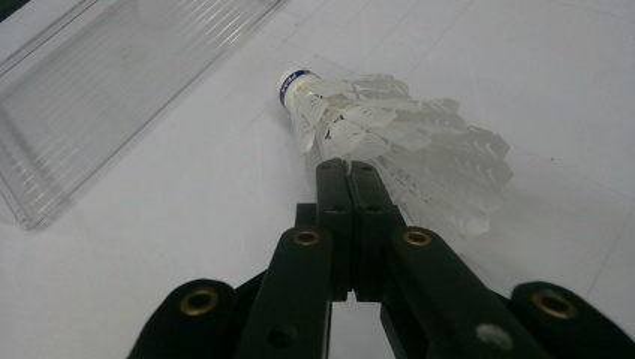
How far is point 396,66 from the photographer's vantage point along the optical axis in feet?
0.645

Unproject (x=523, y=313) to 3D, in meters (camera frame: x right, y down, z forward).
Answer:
(0.037, 0.023, 0.057)

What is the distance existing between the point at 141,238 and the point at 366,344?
0.432 feet

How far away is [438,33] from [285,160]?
0.124 metres

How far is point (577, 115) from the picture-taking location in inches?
6.25

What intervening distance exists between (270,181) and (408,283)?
12.4 centimetres

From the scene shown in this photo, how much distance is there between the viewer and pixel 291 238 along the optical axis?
0.246 ft

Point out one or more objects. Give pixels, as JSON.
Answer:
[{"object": "blue band", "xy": [288, 83]}]

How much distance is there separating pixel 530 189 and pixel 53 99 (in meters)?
0.328

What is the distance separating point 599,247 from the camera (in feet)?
0.433

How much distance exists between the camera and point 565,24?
0.184 meters

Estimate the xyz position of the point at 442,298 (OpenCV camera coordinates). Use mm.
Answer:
(22, 20, 56)

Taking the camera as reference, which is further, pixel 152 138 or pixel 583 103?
pixel 152 138

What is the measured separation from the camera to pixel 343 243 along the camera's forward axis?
0.082 m

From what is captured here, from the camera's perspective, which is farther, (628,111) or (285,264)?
(628,111)

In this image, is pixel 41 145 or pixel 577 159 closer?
pixel 577 159

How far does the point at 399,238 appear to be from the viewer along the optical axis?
0.244 feet

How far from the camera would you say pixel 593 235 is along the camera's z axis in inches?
5.29
